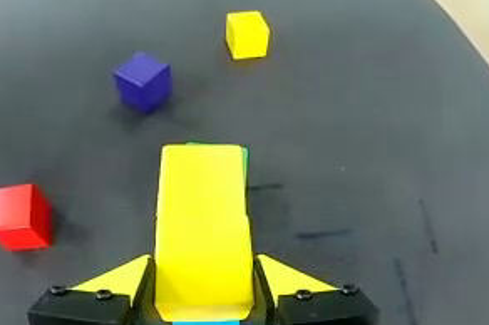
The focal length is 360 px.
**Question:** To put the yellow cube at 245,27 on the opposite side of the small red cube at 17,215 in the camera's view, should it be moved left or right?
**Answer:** left

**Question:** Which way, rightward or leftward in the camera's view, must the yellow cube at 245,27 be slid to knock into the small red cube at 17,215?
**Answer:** leftward

